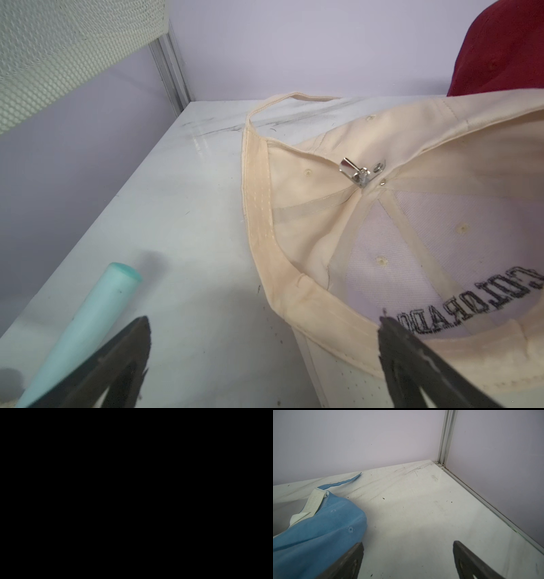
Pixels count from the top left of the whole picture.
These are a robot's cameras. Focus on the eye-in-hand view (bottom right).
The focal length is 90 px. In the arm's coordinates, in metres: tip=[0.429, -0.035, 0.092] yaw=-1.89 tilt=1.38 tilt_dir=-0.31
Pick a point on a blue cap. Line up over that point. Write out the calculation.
Blue cap: at (317, 527)
Where the gripper would land: (409, 571)
Offset right in the image ≈ -0.135 m
Offset up in the image ≈ 0.035 m
Image right, in the arm's axes = (cos(yaw), sin(yaw)) = (cos(-1.89), sin(-1.89)) = (-0.314, -0.949)
Image up, in the arm's axes = (-sin(yaw), cos(yaw)) = (0.949, -0.314)
Move = offset right × image right + offset up × image up = -0.135 × (-0.314, -0.949) + 0.035 × (0.949, -0.314) = (0.076, 0.117) m
New position = tip + move = (0.429, -0.035) + (0.076, 0.117) = (0.505, 0.082) m
Length of the move = √(0.076² + 0.117²) = 0.140 m
Already lined up (within 0.02 m)? 0.140 ≥ 0.02, so no
